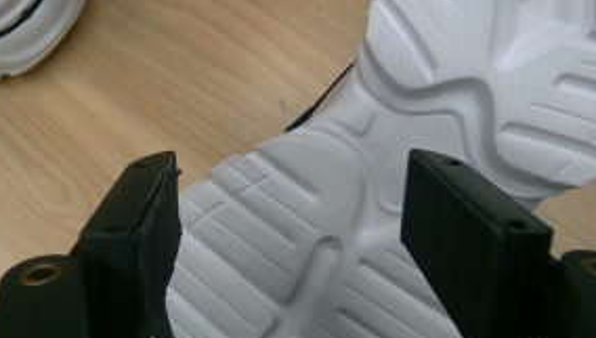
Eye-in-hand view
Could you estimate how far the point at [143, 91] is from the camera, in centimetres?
22.9 cm
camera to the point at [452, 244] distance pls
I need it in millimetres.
85 mm
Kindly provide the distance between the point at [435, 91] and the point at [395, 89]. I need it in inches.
0.4 in
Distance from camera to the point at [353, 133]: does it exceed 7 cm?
yes
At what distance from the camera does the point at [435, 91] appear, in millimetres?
135 mm
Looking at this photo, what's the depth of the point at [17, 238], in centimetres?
20.1 cm
